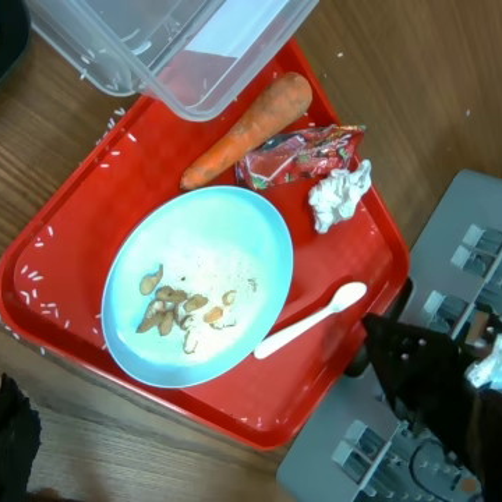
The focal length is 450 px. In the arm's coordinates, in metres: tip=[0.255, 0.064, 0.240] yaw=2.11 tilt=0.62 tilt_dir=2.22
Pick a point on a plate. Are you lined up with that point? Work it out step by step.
Plate: at (219, 222)
Spot straight below the gripper: (22, 177)
Gap right in the image ≈ 0.144 m
Gap up in the image ≈ -0.056 m
Image right, in the arm's axes = (cos(yaw), sin(yaw)) = (cos(2.11), sin(2.11)) = (-0.513, 0.858)
Image up, in the arm's axes = (-sin(yaw), cos(yaw)) = (-0.858, -0.513)
Move = gap right × image right + gap up × image up = 0.144 × (-0.513, 0.858) + (-0.056) × (-0.858, -0.513) = (-0.026, 0.152) m
Goal = tip + move = (0.255, 0.064) + (-0.026, 0.152) = (0.229, 0.216) m
Length of the move = √((-0.026)² + 0.152²) = 0.154 m
Lined up (within 0.02 m)? 0.154 ≥ 0.02, so no
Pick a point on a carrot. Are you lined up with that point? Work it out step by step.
Carrot: at (282, 103)
Spot straight below the gripper: (22, 177)
Gap right in the image ≈ 0.187 m
Gap up in the image ≈ 0.040 m
Image right, in the arm's axes = (cos(yaw), sin(yaw)) = (cos(2.11), sin(2.11)) = (-0.513, 0.858)
Image up, in the arm's axes = (-sin(yaw), cos(yaw)) = (-0.858, -0.513)
Move = gap right × image right + gap up × image up = 0.187 × (-0.513, 0.858) + 0.040 × (-0.858, -0.513) = (-0.130, 0.140) m
Goal = tip + move = (0.255, 0.064) + (-0.130, 0.140) = (0.125, 0.204) m
Length of the move = √((-0.130)² + 0.140²) = 0.191 m
Lined up (within 0.02 m)? 0.191 ≥ 0.02, so no
